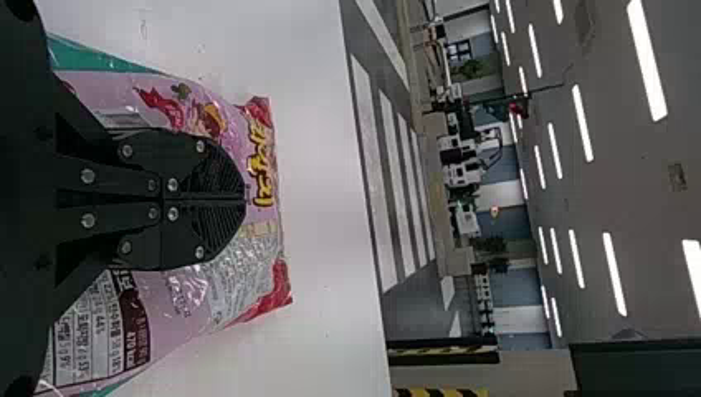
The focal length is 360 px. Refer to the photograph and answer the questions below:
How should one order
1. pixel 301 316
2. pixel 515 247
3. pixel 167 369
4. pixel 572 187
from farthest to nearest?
pixel 515 247, pixel 572 187, pixel 301 316, pixel 167 369

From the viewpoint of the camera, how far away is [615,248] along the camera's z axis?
5265 millimetres

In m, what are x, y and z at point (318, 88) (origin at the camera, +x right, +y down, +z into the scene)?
(-0.056, -0.159, 0.526)

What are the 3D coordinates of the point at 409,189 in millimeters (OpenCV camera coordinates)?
(745, -106, 5062)

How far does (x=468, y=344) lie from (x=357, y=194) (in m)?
2.241

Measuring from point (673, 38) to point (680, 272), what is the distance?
7.396ft

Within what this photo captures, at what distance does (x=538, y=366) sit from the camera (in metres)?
2.382

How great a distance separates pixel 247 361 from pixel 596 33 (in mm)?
5970

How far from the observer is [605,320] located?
6.295 m

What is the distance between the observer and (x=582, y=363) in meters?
1.322

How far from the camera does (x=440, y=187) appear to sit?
756.7 cm

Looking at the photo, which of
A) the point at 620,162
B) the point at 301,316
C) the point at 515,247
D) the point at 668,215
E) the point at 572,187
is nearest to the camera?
the point at 301,316

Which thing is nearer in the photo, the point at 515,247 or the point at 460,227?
the point at 460,227

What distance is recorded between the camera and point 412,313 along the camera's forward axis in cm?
409.0

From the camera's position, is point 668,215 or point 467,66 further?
point 467,66

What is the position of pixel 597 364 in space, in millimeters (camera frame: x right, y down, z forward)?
(885, 616, 1304)

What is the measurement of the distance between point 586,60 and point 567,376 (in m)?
4.804

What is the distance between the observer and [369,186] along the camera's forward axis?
130.19 inches

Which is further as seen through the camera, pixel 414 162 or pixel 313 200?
pixel 414 162

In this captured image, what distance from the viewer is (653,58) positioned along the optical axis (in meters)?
3.392

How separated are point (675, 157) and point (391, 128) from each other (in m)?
2.890

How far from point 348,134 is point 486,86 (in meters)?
15.328

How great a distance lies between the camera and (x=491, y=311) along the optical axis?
1409.2cm
